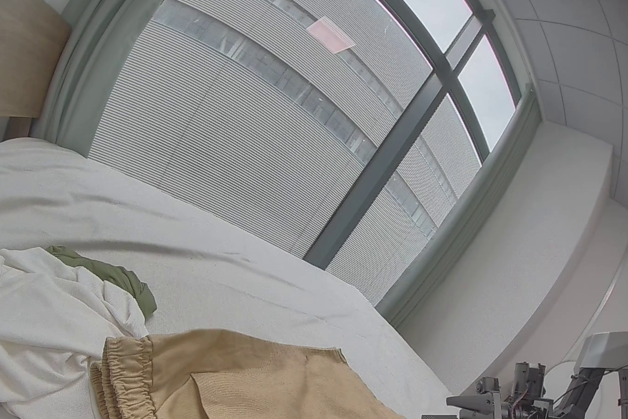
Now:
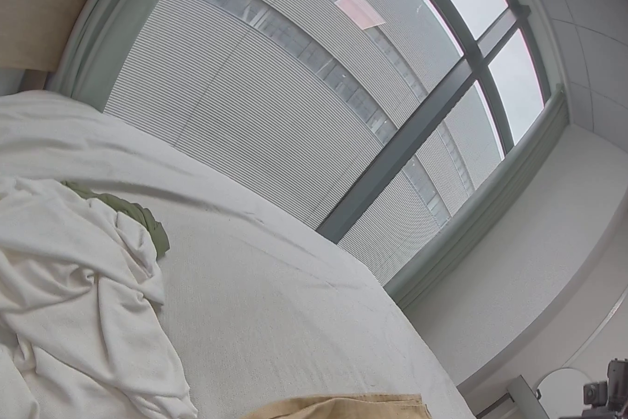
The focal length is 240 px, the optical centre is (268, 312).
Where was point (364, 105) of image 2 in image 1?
[342, 126]
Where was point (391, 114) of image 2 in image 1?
[368, 133]
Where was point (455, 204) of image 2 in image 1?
[440, 214]
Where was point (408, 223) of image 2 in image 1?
[393, 242]
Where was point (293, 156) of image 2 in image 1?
[275, 188]
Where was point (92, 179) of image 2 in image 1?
[79, 240]
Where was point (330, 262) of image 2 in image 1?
[319, 292]
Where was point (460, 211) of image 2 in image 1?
[446, 220]
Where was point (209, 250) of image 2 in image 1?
[196, 303]
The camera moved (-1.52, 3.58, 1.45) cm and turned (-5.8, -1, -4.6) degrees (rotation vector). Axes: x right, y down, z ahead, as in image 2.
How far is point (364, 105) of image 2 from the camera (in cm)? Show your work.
Match in image 1: (342, 126)
Lens distortion: too large to triangulate
Depth ≈ 96.6 cm
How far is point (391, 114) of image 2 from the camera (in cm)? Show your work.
Match in image 1: (368, 133)
Lens distortion: too large to triangulate
Depth ≈ 101.6 cm
